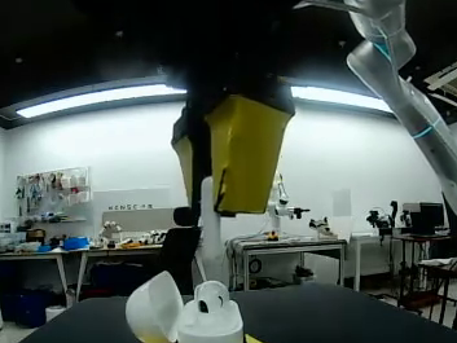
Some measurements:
distance camera to the spot at [125, 65]: 3.0 m
distance camera to the spot at [343, 327]: 0.4 m
distance camera to the spot at [103, 325]: 0.4 m
distance camera to the spot at [140, 184]: 3.1 m
